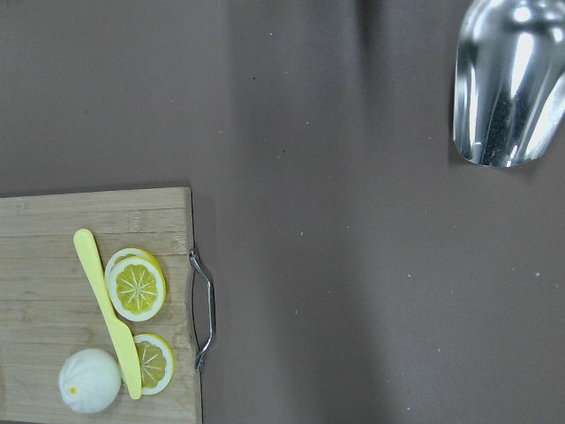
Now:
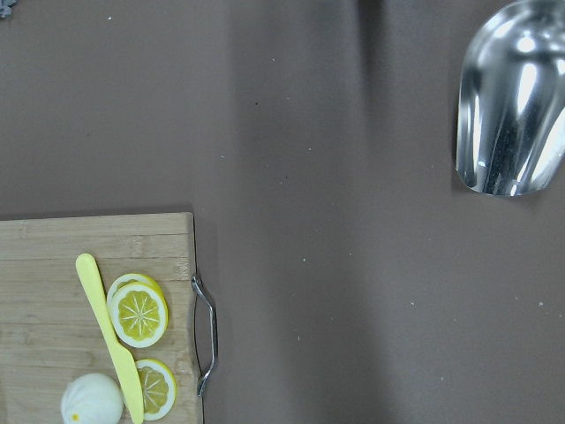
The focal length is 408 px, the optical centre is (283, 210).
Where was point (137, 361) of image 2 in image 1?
[135, 336]
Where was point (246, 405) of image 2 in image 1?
[244, 380]
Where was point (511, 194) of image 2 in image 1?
[508, 165]
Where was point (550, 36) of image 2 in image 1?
[546, 5]
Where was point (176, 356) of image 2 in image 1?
[173, 330]
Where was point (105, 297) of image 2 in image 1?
[103, 272]
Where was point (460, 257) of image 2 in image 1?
[457, 229]
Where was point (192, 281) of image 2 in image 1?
[190, 255]
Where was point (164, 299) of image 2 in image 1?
[162, 273]
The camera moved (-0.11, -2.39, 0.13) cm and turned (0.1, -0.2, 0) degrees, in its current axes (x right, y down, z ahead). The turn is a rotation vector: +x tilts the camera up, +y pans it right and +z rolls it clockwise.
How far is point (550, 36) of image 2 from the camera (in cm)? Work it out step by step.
Same point in image 1: (546, 5)
Lens distortion: small
Corrected for the turn = (546, 5) rotated by (-0.1, 0.2, 0) degrees = (548, 5)
Shift in y = 5 - 36 = -31 px
Pixels from centre = 5 - 210 = -205 px
Depth = (focal length * move down - pixels from centre * move ahead) / shift = (408 * (-2.39) - (-205) * 0.13) / (-31) = (-975.12 - (-26.65)) / (-31) = -948.47 / (-31) = 30.6 cm
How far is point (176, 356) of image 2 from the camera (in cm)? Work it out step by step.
Same point in image 1: (173, 330)
Lens distortion: small
Corrected for the turn = (173, 330) rotated by (-0.1, 0.2, 0) degrees = (174, 331)
Shift in y = 331 - 356 = -25 px
Pixels from centre = 331 - 210 = 121 px
Depth = (focal length * move down - pixels from centre * move ahead) / shift = (408 * (-2.39) - 121 * 0.13) / (-25) = (-975.12 - 15.73) / (-25) = -990.85 / (-25) = 39.6 cm
